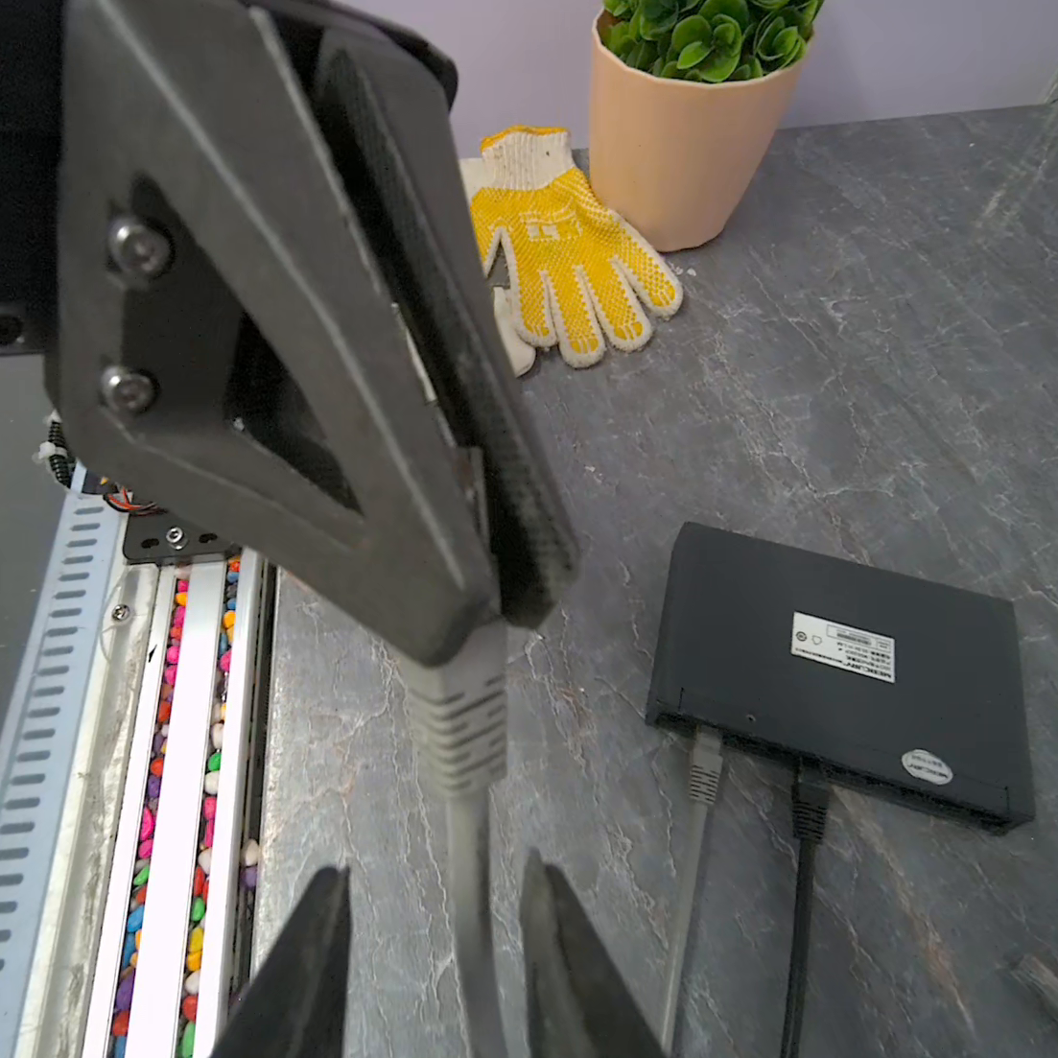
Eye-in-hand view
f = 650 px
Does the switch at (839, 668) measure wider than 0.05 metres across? yes
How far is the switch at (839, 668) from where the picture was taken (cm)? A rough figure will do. 31
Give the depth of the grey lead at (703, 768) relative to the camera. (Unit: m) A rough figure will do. 0.30
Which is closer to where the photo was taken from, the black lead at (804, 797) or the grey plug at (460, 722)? grey plug
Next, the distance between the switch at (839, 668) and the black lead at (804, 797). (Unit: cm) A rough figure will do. 6
